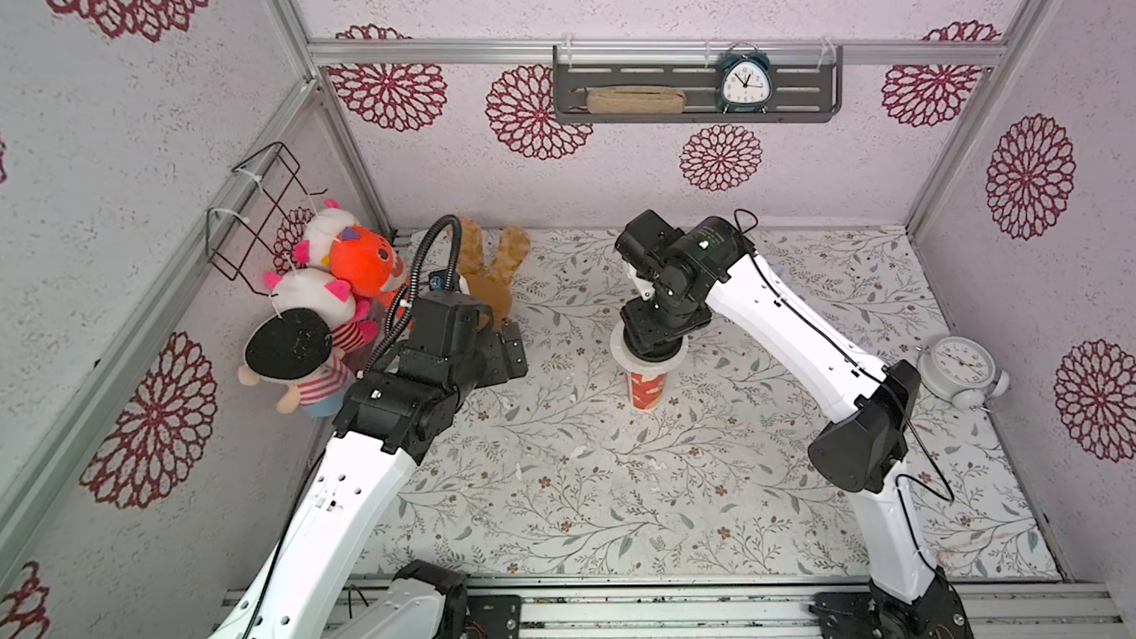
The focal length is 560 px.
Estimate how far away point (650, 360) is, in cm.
80.3
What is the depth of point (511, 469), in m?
0.90
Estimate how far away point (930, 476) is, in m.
0.89
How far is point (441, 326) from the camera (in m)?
0.53
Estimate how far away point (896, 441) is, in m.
0.57
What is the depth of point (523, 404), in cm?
97.5
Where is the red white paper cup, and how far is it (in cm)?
(647, 393), 89.9 cm
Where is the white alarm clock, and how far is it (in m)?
(965, 373), 0.964 m
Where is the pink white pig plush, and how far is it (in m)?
(346, 316), 0.887 m
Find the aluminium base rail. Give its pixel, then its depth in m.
(1009, 620), 0.772 m
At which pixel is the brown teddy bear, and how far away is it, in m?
(491, 275), 1.054 m
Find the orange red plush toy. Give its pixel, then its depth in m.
(352, 254), 0.884 m
